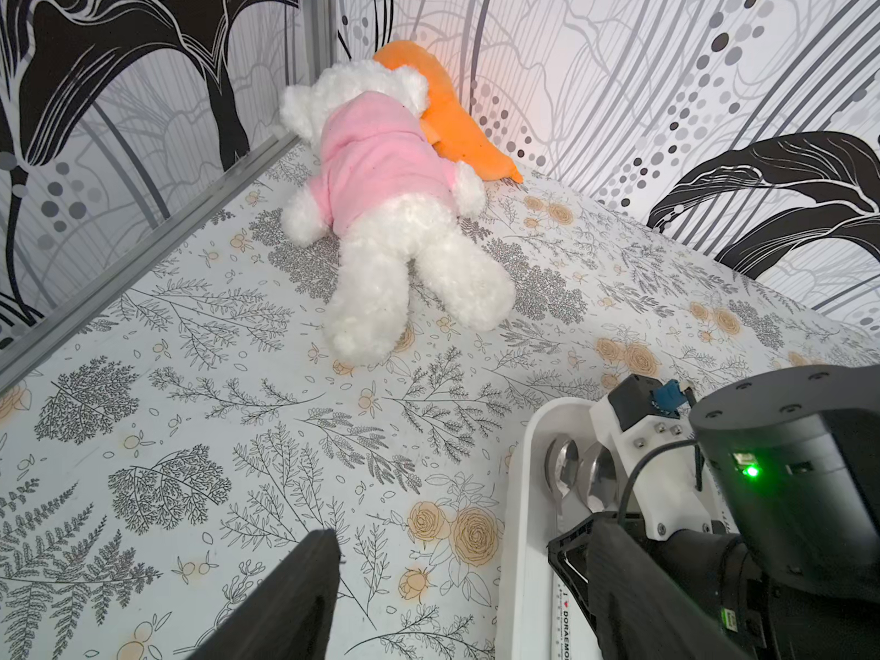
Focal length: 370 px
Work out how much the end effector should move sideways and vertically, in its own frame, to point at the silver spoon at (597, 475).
right: 11.7 cm, then down: 15.6 cm

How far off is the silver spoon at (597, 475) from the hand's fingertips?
around 25.7 cm

